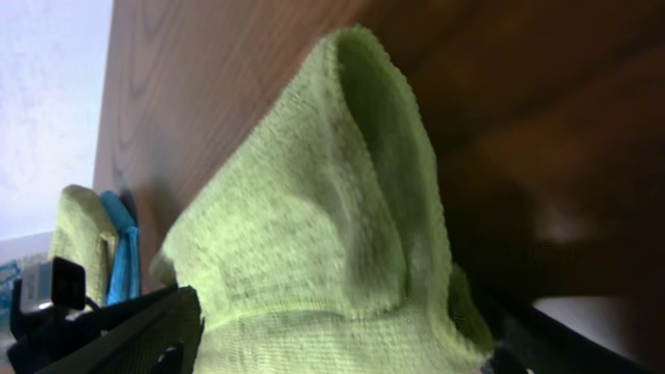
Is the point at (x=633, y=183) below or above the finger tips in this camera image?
In the camera image, the point at (x=633, y=183) is above the finger tips.
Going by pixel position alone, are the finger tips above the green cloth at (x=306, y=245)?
No.
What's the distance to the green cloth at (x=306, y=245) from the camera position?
The camera is 12.3 centimeters from the green cloth at (x=306, y=245).
